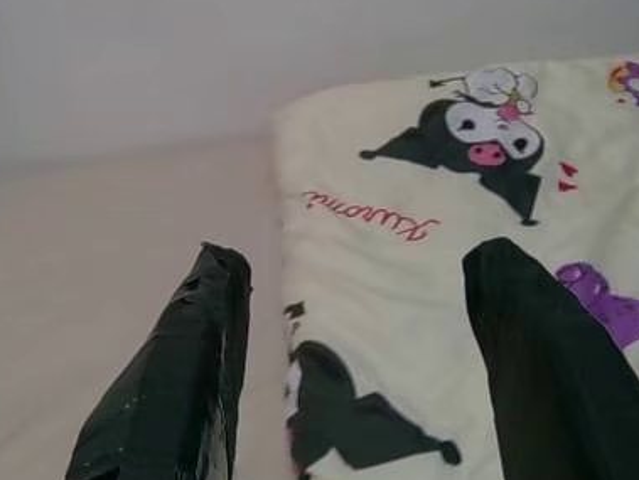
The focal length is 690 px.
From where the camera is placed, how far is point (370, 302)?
622 mm

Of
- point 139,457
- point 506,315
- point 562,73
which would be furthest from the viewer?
point 562,73

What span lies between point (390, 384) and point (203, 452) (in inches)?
19.83

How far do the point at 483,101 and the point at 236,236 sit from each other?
0.344m

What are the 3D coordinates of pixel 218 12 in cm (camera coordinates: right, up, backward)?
(-13.2, 29.8, -88.6)

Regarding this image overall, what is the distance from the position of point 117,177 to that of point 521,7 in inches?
23.39

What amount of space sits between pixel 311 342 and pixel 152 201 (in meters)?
0.370

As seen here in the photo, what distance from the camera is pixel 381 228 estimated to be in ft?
2.343

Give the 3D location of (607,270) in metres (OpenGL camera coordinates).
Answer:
(0.262, -0.027, -0.643)

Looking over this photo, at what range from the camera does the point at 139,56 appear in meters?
0.905

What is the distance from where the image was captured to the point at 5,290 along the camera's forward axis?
2.544 feet

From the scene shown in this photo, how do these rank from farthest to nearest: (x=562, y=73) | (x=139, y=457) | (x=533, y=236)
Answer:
(x=562, y=73)
(x=533, y=236)
(x=139, y=457)

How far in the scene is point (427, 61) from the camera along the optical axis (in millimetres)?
961

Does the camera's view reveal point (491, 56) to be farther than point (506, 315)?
Yes

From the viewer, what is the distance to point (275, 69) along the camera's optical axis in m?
0.941

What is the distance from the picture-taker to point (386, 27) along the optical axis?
36.45 inches

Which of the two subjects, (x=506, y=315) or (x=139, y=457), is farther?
(x=506, y=315)

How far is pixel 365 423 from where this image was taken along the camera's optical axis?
0.533 metres

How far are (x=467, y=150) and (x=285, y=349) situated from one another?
32.2 centimetres

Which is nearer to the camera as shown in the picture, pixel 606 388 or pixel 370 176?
pixel 606 388

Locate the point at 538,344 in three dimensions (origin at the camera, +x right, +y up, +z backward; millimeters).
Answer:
(25, -12, -82)

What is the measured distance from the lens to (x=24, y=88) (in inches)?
35.83

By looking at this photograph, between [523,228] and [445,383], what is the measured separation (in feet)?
0.733
